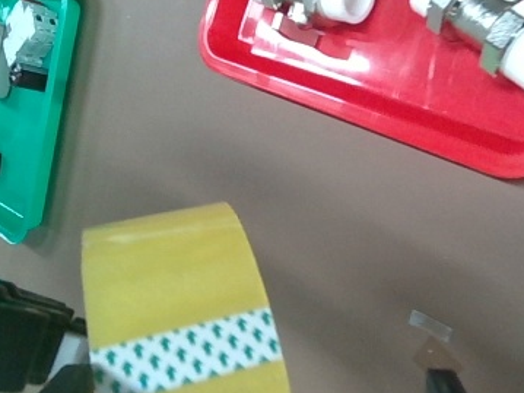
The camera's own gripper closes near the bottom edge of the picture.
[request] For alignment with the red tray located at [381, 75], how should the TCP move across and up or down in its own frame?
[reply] right: 72 mm and up: 104 mm
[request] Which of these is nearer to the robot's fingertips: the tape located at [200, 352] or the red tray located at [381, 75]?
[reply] tape
